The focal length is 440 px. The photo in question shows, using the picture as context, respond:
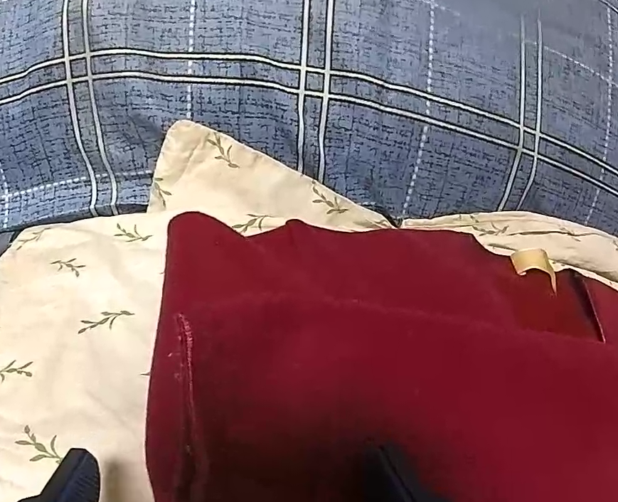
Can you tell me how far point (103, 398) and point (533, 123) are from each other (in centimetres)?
30.8

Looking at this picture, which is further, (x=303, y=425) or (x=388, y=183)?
(x=388, y=183)

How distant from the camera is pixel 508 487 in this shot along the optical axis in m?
0.102

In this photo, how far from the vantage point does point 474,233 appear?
0.288 m

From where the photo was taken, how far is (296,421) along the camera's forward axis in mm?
105

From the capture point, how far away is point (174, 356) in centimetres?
11.6

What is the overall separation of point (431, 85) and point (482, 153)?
5.6 cm

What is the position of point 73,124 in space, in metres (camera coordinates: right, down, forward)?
(-0.148, -0.090, 0.250)

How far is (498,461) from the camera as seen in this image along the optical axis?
108 millimetres

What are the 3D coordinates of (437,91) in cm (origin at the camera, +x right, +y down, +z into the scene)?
(8.5, -10.6, 26.6)

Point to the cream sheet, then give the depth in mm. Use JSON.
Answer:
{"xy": [28, 371], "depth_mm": 146}

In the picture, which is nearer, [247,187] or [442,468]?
[442,468]

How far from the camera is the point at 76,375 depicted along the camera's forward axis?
0.148 m

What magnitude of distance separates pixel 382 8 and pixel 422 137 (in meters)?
0.089

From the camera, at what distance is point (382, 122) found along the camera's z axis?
10.55 inches

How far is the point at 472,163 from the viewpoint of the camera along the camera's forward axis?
280mm

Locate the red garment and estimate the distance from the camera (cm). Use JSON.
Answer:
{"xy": [469, 428], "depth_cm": 11.3}

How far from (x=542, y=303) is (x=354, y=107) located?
0.519ft

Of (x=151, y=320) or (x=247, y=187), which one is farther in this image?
(x=247, y=187)
